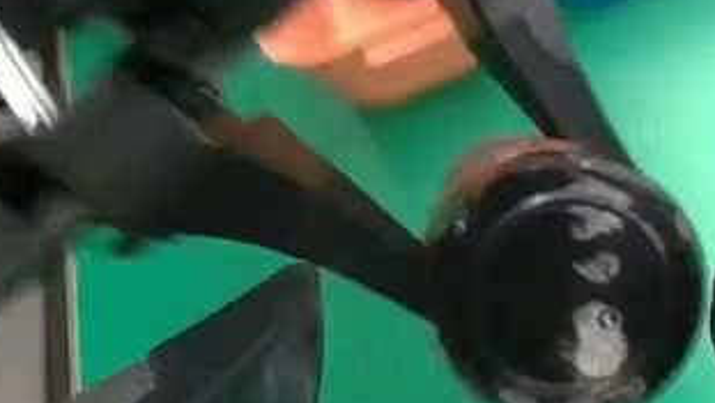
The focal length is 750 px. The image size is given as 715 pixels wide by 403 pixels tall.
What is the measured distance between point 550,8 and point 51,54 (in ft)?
1.743

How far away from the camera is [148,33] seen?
0.429 feet

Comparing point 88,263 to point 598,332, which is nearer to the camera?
point 598,332

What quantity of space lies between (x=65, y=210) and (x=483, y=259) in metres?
0.073

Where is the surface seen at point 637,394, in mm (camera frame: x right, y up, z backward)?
(44, -31, -115)

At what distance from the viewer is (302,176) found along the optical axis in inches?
5.68

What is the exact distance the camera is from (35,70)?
0.566 m

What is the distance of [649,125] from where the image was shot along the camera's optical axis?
14.11 inches

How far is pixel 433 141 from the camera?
41.4cm

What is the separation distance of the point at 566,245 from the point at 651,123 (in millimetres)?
274

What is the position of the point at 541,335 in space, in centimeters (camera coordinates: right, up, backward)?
(2.9, -2.1, -11.6)

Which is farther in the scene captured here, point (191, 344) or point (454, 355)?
point (454, 355)

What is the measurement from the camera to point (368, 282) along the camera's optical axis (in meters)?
0.148

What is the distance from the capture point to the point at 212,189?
0.133 m

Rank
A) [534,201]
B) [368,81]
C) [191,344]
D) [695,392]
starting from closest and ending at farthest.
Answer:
[191,344]
[534,201]
[695,392]
[368,81]

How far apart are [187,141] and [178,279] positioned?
34.4 cm

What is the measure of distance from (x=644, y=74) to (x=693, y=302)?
0.940ft

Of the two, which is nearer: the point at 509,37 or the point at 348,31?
the point at 509,37

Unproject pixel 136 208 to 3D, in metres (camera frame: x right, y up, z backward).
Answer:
(-0.037, -0.001, -0.131)

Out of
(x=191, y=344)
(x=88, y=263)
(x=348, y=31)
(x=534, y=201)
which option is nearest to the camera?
(x=191, y=344)

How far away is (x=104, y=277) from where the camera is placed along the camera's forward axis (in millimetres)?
487

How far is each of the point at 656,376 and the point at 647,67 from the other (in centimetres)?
29.2

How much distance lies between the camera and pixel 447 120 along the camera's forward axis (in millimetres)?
414
